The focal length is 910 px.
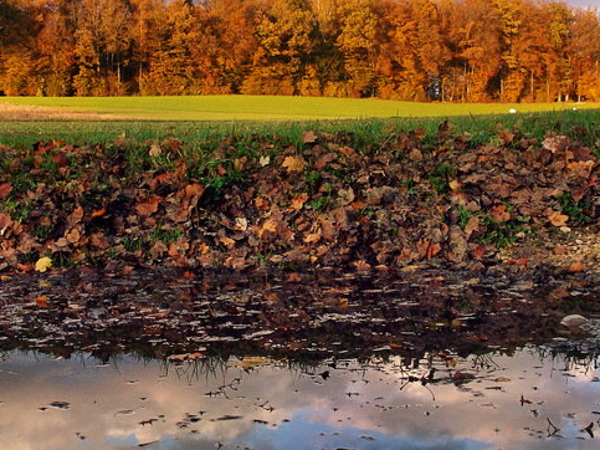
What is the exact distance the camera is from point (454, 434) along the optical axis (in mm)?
4304

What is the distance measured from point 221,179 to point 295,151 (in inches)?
40.4

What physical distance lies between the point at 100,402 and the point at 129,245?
419 cm

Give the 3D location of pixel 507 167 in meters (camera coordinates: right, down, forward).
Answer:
(2.26, -0.65, 10.32)

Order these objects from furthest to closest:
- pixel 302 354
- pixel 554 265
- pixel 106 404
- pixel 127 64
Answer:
1. pixel 127 64
2. pixel 554 265
3. pixel 302 354
4. pixel 106 404

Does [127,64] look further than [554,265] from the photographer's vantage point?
Yes

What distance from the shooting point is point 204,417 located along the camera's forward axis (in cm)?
448

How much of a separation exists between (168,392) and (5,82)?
230 feet

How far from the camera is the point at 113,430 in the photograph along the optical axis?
427cm

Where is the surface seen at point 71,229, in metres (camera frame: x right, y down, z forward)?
(-2.25, 0.04, 8.83)

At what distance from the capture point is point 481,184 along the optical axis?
10.0 meters

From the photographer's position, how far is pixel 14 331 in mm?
6207

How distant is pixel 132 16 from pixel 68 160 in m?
70.3

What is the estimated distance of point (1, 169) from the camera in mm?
9661

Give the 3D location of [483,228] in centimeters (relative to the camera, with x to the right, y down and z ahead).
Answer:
(183, 2, 947)

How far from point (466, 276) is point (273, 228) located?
196 centimetres

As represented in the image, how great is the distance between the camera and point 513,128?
11576mm

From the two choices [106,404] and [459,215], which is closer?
[106,404]

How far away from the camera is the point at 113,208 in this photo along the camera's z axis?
9311 mm

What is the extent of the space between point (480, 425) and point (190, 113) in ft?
121

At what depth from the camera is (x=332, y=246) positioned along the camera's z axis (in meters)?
8.94

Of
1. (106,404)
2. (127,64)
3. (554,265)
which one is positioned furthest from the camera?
(127,64)

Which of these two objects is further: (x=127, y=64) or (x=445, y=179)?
(x=127, y=64)
